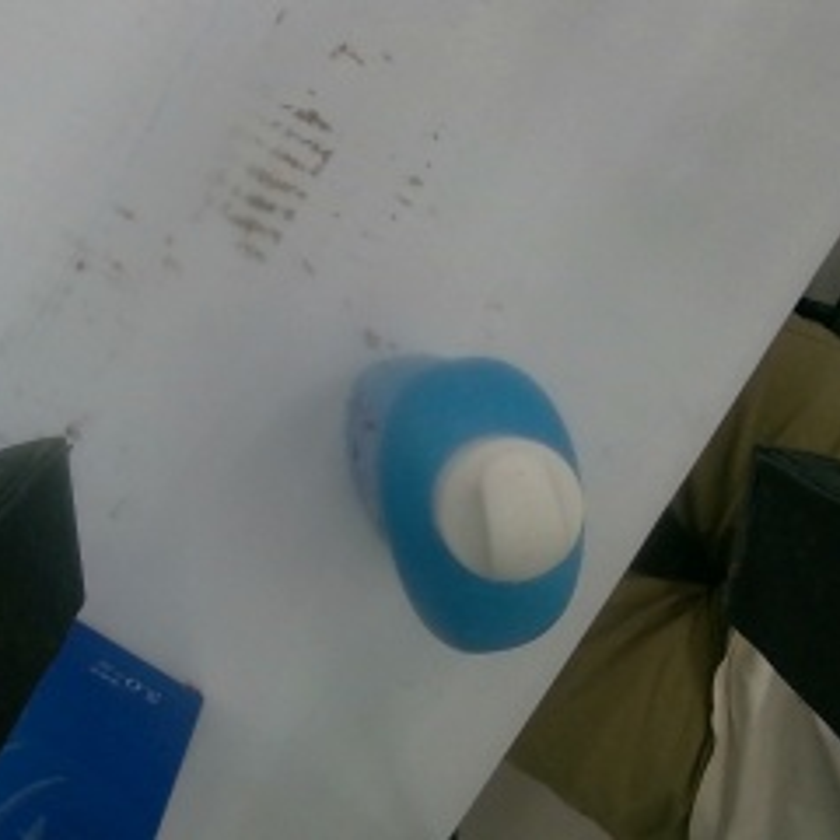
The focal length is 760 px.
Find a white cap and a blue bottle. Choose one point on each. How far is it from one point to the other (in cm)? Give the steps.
White cap: pixel (509, 495), depth ~ 16.1 cm
Blue bottle: pixel (456, 435), depth ~ 18.1 cm
Gap in the image plane ~ 1.4 cm
Depth gap = 18.1 - 16.1 = 2.0 cm
Straight-line distance = sqrt(gap in the image plane**2 + depth gap**2) = sqrt(1.4**2 + 2.0**2) = 2.4 cm
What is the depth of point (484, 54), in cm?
34.8
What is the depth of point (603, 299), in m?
0.357
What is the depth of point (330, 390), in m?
0.355
